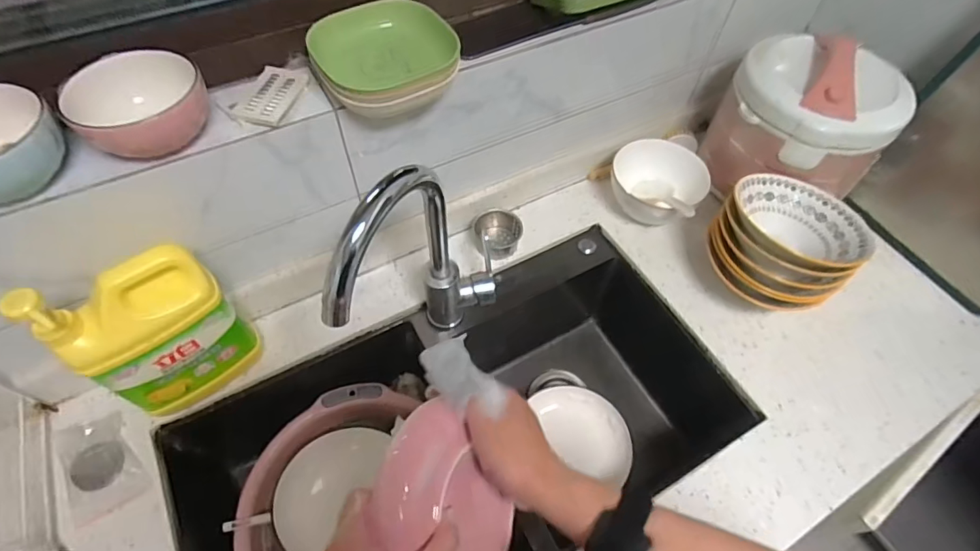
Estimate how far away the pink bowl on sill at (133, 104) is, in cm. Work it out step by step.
Endpoints: (57, 103), (209, 103)
Actual size ≈ 14.0 cm
Apparent size = 209 - 57 = 152 px
Focal length ≈ 500 px
Depth = focal length × actual size / apparent size = 500 × 14.0 / 152 = 46.1 cm
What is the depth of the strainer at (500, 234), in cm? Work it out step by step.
Endpoints: (472, 232), (523, 232)
Actual size ≈ 7.9 cm
Apparent size = 523 - 472 = 51 px
Depth = focal length × actual size / apparent size = 500 × 7.9 / 51 = 77.5 cm
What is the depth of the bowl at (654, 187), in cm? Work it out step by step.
Endpoints: (610, 181), (710, 181)
Actual size ≈ 15.6 cm
Apparent size = 710 - 610 = 100 px
Depth = focal length × actual size / apparent size = 500 × 15.6 / 100 = 78.0 cm
